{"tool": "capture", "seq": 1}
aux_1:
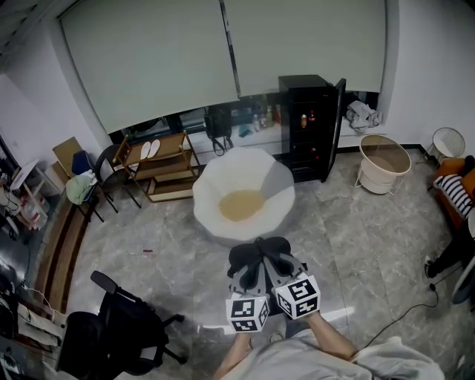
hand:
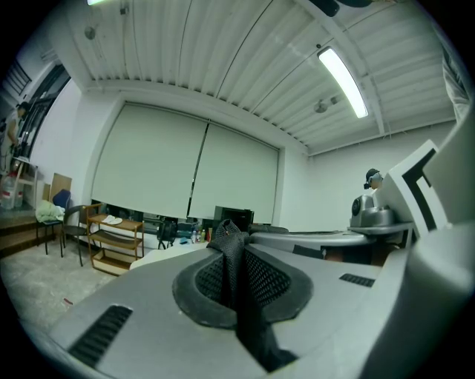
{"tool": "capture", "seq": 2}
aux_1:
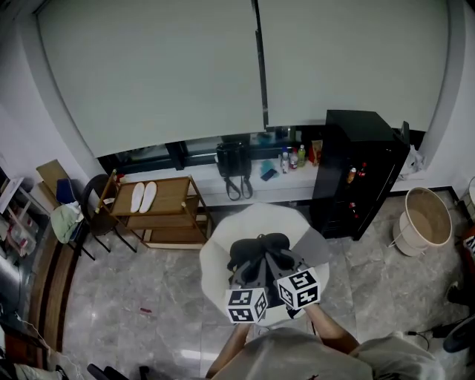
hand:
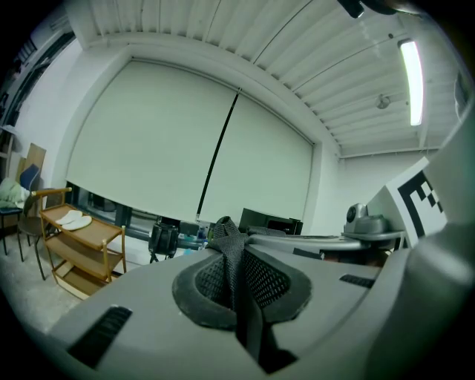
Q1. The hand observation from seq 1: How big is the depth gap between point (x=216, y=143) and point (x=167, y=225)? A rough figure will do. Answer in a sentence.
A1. The front-to-back separation from point (x=167, y=225) back to point (x=216, y=143) is 0.5 meters.

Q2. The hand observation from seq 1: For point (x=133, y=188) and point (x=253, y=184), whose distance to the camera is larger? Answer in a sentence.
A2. Of point (x=133, y=188) and point (x=253, y=184), the camera is farther from point (x=253, y=184).

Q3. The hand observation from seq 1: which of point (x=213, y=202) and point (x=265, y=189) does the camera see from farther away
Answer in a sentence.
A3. From the camera's viewpoint, the farther of point (x=213, y=202) and point (x=265, y=189) is point (x=265, y=189).

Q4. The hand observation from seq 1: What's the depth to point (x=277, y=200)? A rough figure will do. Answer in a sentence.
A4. The camera sees point (x=277, y=200) at a depth of 2.4 meters.

